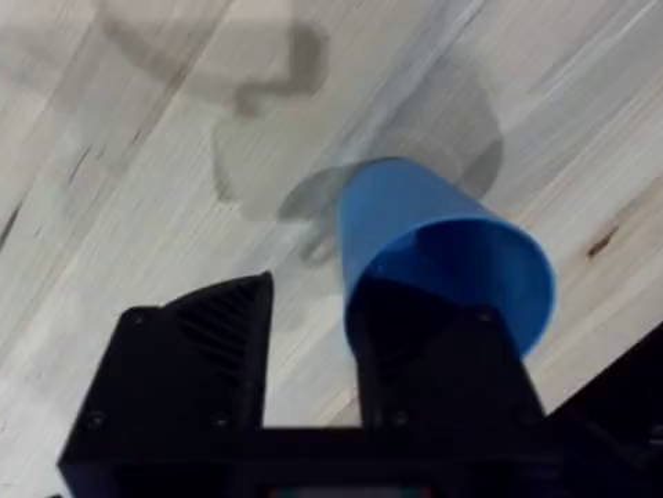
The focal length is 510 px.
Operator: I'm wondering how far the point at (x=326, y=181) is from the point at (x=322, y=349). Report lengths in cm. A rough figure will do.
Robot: Roughly 11 cm in a straight line.
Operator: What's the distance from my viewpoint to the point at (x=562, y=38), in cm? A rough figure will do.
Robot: It's about 24 cm away.
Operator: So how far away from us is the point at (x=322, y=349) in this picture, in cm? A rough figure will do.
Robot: I'd estimate 31 cm.
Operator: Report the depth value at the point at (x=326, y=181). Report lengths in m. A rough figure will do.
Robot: Estimated at 0.26 m.
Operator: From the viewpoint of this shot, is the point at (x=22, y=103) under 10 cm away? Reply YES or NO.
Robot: NO
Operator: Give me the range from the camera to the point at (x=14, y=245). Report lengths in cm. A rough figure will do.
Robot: About 26 cm from the camera.
